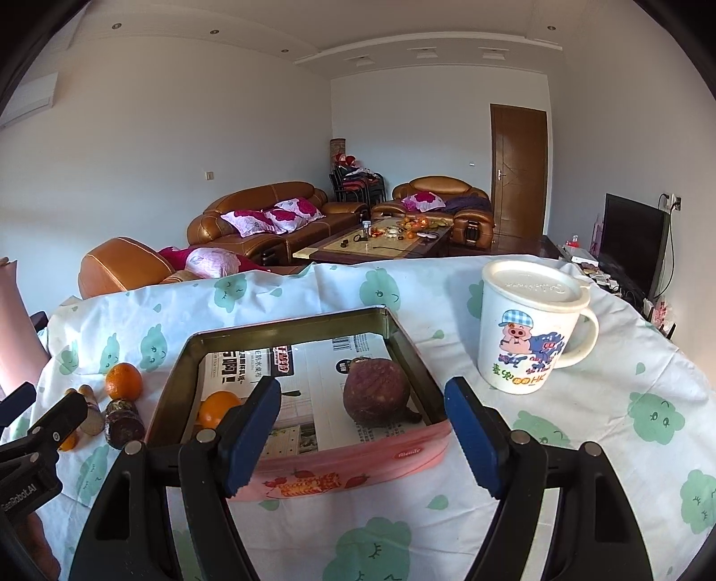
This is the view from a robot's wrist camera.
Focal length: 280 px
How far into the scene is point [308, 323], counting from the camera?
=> 259 mm
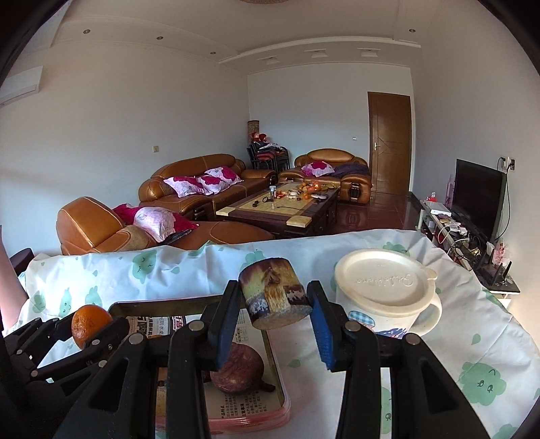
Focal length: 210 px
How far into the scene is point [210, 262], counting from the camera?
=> 279 mm
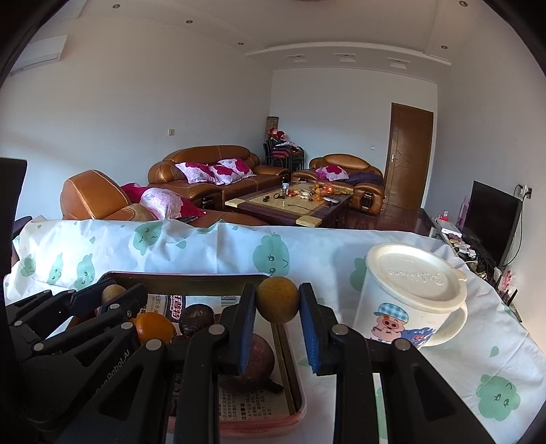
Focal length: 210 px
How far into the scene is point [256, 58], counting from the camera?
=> 3104 mm
